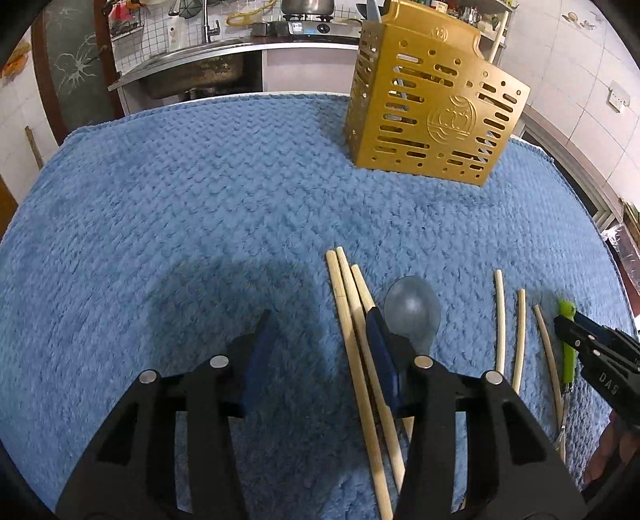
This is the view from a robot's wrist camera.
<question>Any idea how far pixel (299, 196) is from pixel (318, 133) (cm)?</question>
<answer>10.2</answer>
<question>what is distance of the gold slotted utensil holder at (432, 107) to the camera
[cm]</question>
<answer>15.6</answer>
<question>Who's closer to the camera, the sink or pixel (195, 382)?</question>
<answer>pixel (195, 382)</answer>
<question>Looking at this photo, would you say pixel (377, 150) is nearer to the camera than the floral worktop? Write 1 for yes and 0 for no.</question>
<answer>No floral worktop in view.</answer>
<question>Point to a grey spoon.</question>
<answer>(412, 308)</answer>
